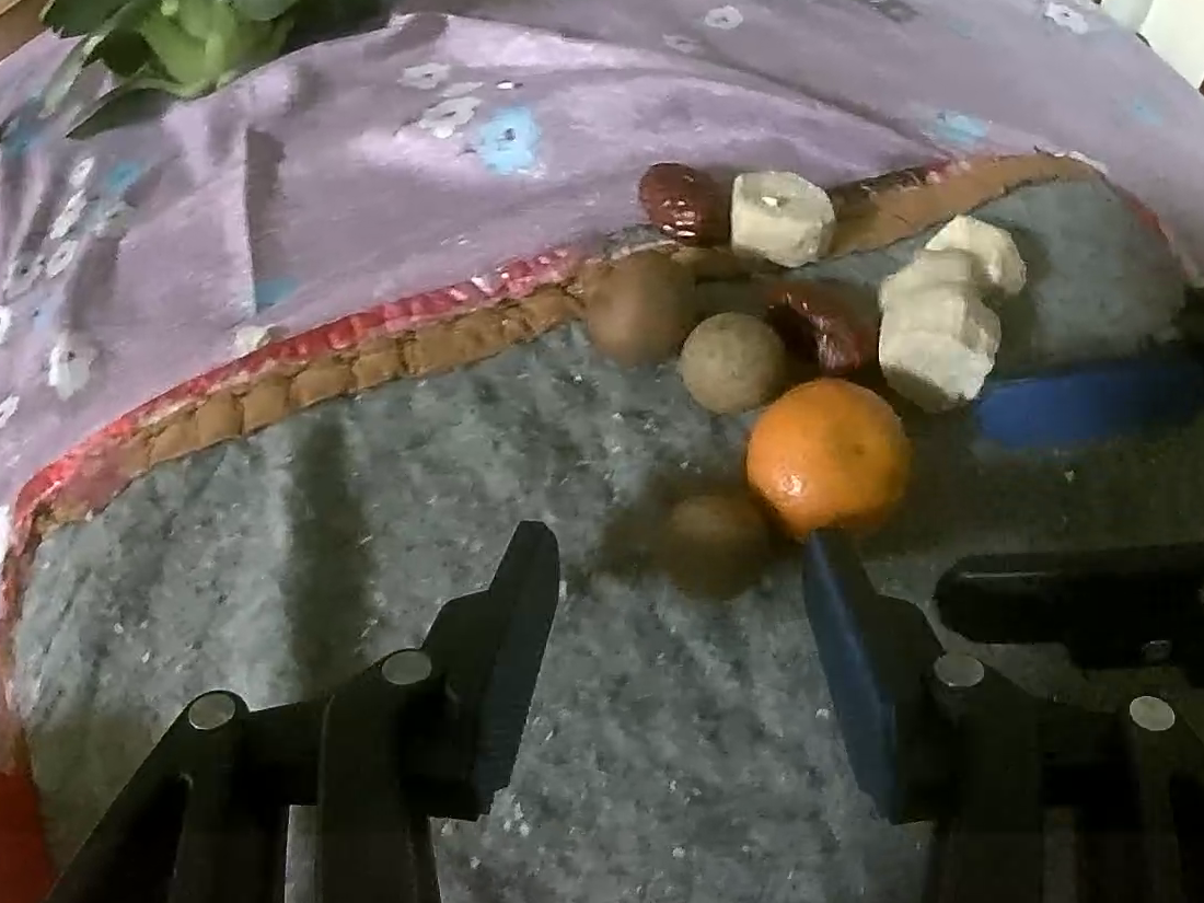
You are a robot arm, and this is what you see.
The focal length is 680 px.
Seen from the camera, in which direction would pushing the dark brown round fruit at (640, 313) sideways first bring it nearer to the orange fruit at (829, 451): left or right?
=> Right.
After swapping the orange fruit at (829, 451) with the dark brown round fruit at (640, 313), is the dark brown round fruit at (640, 313) on the left or right side of the orange fruit at (829, 451), as seen by the camera?
=> Right.
